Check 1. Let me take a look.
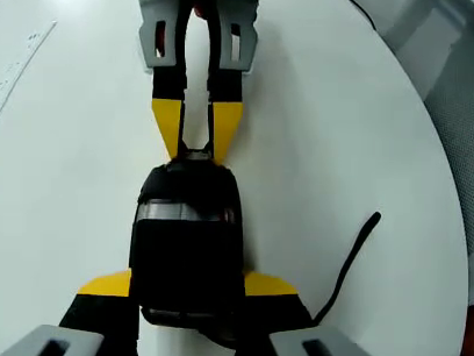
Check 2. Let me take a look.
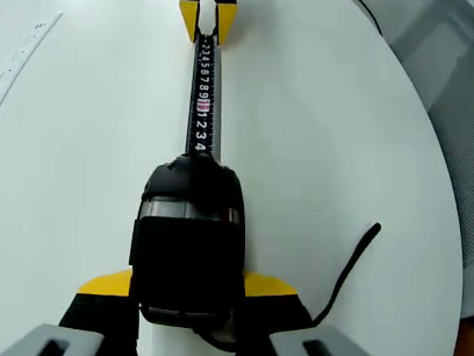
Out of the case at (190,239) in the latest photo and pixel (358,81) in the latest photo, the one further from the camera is pixel (358,81) in the latest photo.
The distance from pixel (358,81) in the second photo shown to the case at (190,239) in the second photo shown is twenty-eight centimetres.
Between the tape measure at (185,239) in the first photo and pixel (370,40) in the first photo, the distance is forty-two centimetres.
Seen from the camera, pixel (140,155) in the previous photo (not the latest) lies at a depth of nineteen centimetres.
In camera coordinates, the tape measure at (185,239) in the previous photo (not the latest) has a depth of eight centimetres.
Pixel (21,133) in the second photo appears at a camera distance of eighteen centimetres.
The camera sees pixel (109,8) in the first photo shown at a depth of thirty centimetres.
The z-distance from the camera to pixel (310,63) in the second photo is twenty-six centimetres.
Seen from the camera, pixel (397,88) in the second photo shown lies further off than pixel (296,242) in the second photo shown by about ten centimetres.
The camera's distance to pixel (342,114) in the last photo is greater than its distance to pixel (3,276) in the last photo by eleven centimetres.
